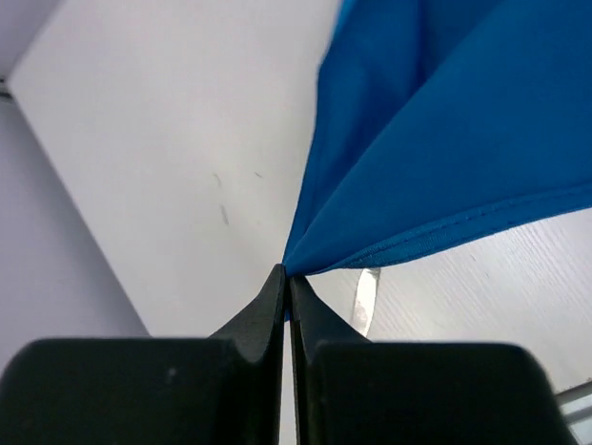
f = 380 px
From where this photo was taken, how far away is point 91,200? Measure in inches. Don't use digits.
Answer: twenty inches
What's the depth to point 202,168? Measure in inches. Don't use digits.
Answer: seventeen inches
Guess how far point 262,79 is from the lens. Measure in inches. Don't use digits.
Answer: sixteen inches
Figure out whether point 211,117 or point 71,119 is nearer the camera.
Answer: point 211,117
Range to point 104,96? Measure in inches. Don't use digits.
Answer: nineteen inches
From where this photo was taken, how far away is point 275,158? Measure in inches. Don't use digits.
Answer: sixteen inches
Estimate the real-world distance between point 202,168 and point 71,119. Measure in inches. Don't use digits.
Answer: nine inches
